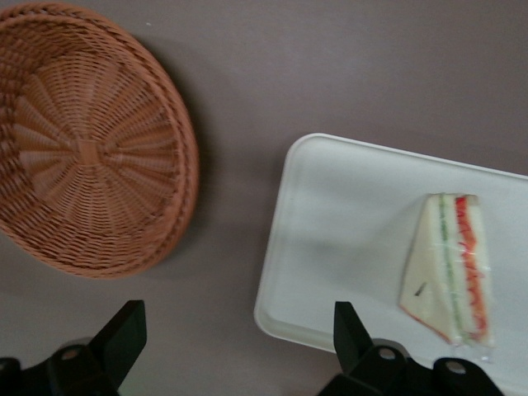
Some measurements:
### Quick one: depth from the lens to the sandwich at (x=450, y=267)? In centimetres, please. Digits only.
29.6

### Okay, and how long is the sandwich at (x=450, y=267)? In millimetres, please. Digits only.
145

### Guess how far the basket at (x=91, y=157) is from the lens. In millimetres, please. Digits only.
382

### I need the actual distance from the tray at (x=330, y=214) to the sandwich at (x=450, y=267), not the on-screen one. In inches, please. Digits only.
5.1

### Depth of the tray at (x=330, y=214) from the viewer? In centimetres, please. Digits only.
36.6

